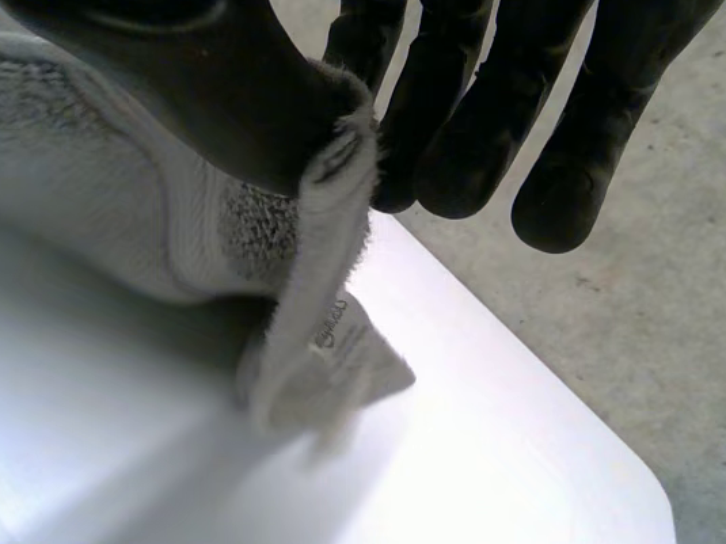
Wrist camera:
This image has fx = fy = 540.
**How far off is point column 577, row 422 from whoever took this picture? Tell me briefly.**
I'd say 598 millimeters.

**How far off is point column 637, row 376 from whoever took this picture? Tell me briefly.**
I'd say 609 millimeters.

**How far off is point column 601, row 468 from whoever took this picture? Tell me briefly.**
I'd say 557 millimeters.

